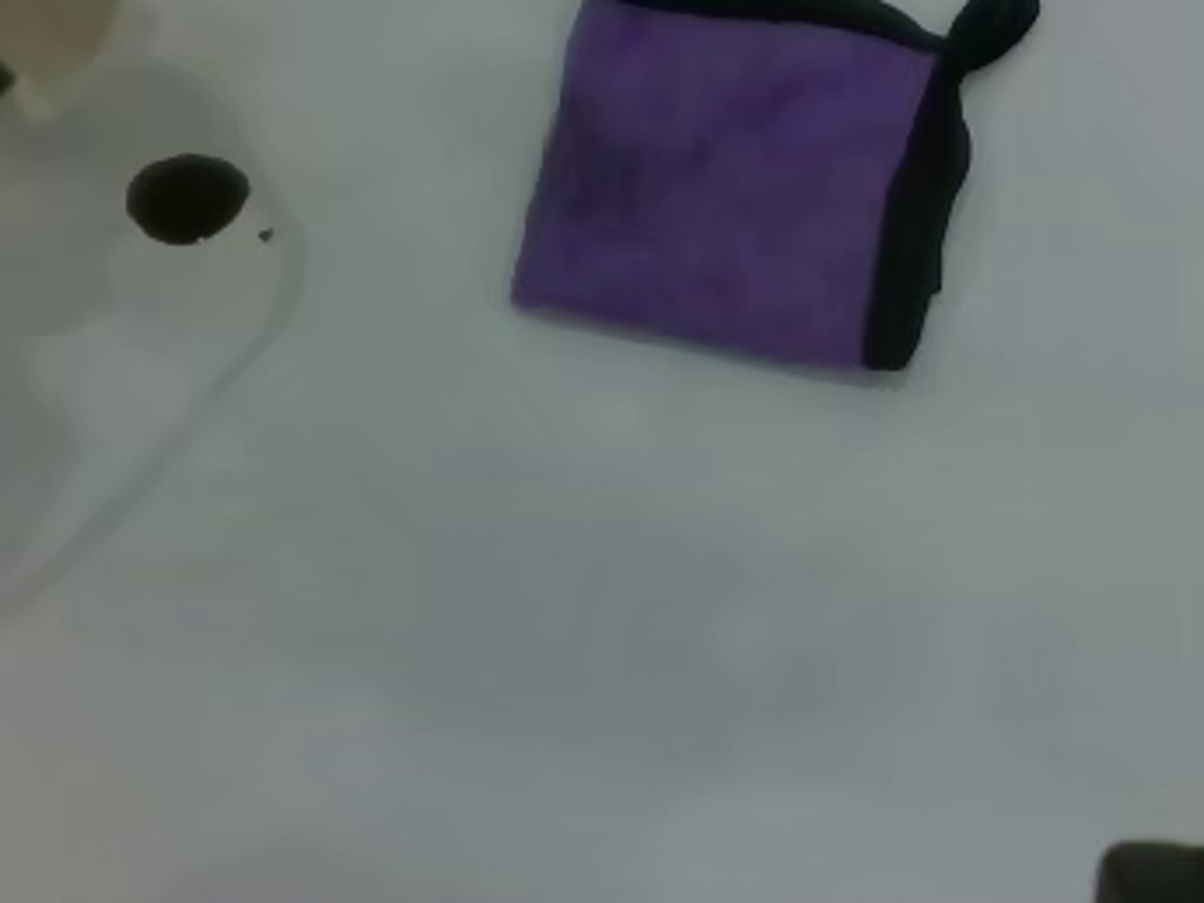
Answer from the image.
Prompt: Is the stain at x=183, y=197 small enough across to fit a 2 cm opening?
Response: no

